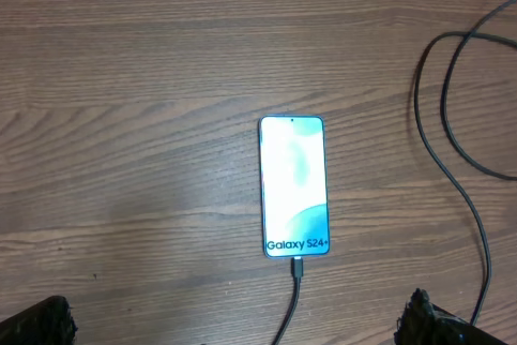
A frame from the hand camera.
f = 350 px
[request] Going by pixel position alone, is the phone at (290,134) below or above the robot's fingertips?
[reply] Above
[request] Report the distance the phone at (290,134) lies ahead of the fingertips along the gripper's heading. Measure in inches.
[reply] 12.5 inches
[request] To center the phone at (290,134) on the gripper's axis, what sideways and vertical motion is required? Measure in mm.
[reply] Right: 54 millimeters / down: 43 millimeters
